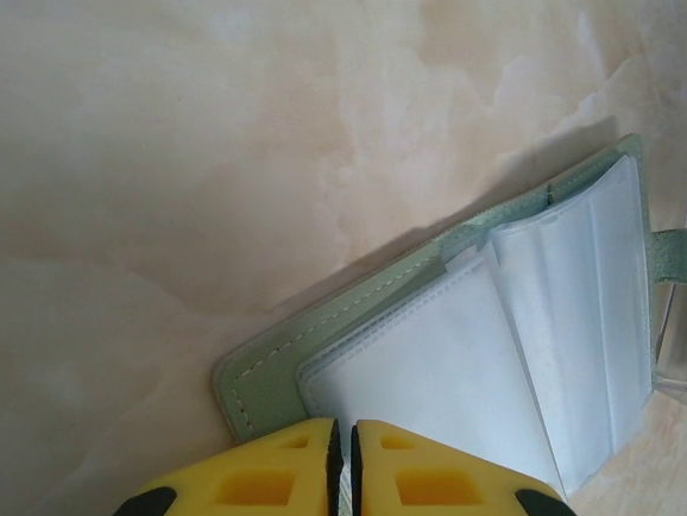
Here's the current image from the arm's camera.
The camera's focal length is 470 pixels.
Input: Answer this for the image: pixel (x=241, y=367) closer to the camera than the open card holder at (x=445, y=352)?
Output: yes
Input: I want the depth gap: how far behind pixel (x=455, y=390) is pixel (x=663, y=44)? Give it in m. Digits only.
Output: 0.070
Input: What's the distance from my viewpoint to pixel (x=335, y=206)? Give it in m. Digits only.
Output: 0.096
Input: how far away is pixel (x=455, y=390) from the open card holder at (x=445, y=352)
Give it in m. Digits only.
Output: 0.011
